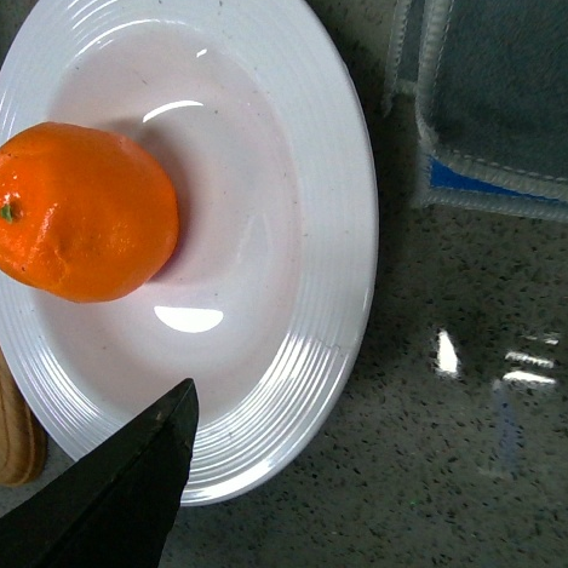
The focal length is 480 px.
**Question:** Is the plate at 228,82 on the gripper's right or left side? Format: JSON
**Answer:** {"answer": "left"}

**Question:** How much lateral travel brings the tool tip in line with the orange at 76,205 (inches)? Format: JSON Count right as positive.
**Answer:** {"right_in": -4}

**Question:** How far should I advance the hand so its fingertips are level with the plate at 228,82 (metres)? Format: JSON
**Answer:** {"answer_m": 0.12}

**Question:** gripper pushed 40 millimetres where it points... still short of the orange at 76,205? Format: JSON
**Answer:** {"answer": true}

